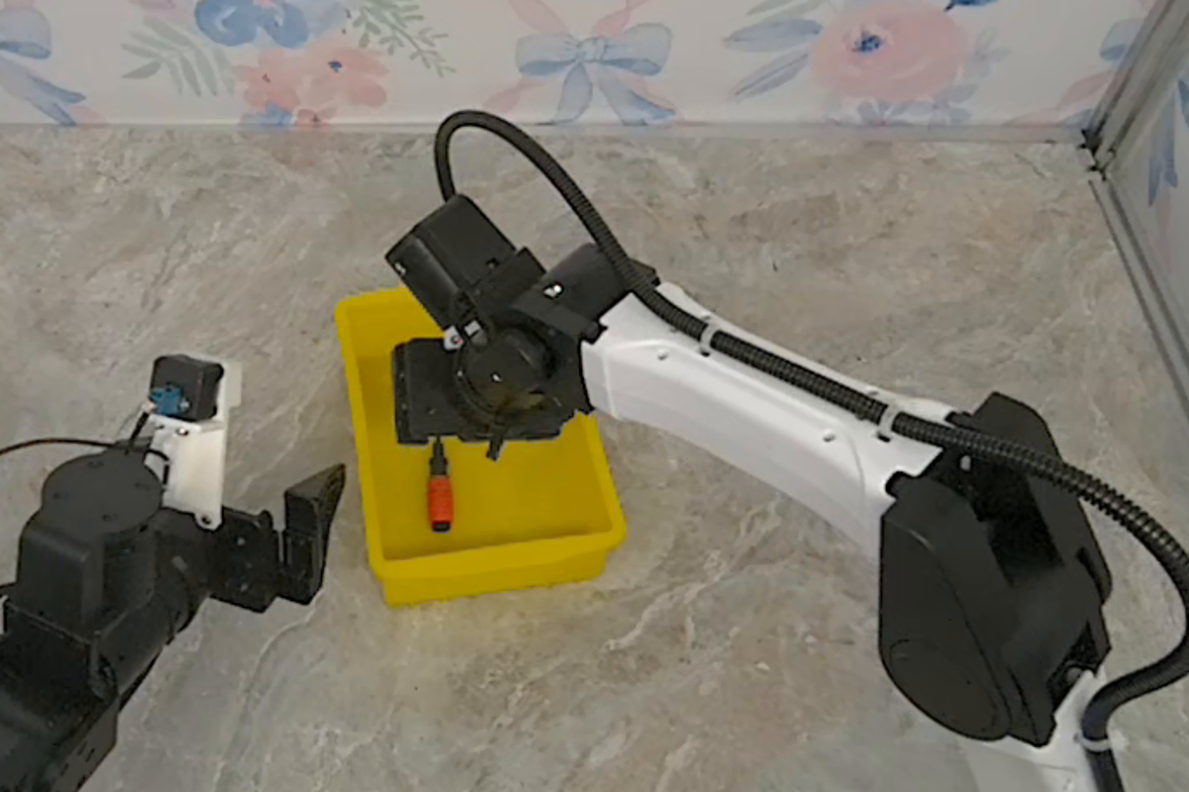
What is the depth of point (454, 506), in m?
0.974
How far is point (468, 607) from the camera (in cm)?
93.4
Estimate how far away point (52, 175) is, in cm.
120.0
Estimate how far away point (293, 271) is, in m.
1.131
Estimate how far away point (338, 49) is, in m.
1.187
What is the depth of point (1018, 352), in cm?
107.1
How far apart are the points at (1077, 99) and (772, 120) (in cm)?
28.8
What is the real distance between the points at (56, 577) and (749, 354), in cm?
34.0
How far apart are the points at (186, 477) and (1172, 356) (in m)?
0.857
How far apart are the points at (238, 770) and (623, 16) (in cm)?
70.5
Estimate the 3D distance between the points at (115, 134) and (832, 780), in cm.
81.7
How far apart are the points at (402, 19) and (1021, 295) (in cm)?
58.9
